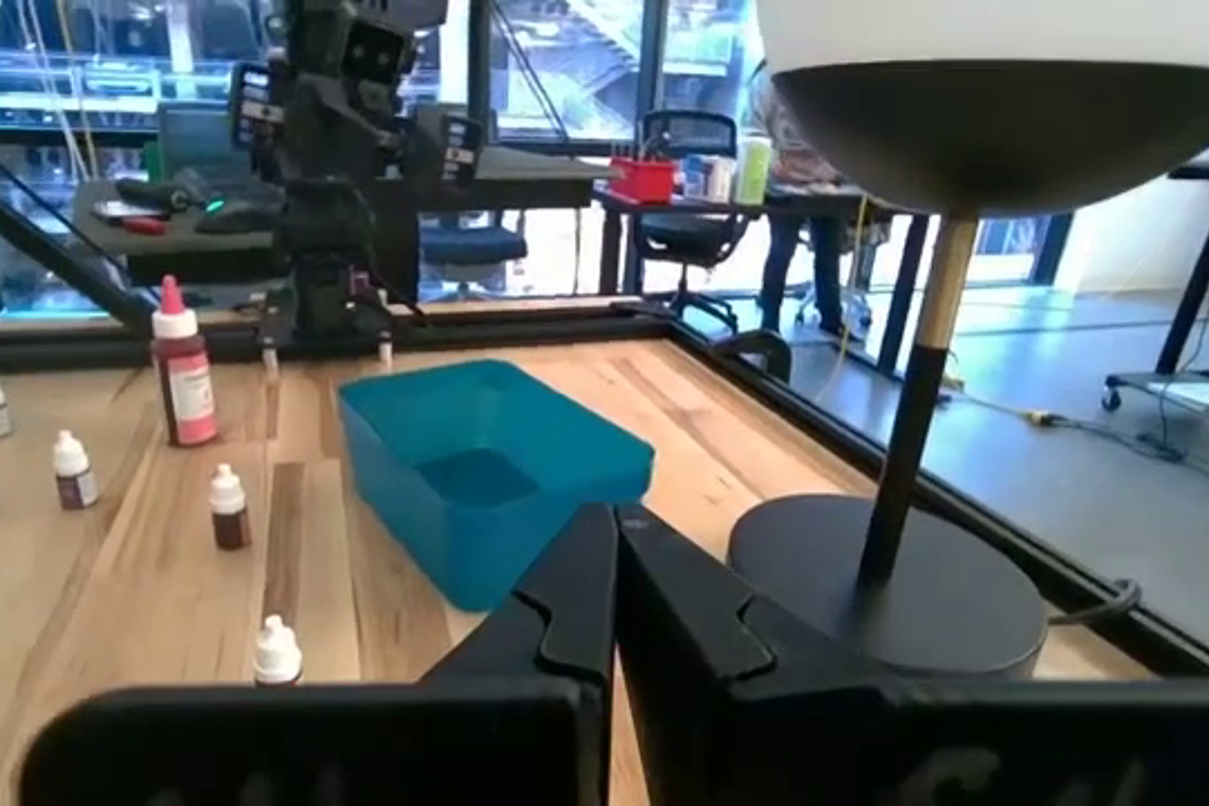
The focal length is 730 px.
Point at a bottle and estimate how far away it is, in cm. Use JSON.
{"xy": [182, 359], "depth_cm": 49.6}
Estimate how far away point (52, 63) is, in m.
2.846
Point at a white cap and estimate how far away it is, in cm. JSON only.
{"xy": [276, 650], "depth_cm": 28.1}
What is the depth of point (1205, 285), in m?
2.762
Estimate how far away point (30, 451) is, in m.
0.497
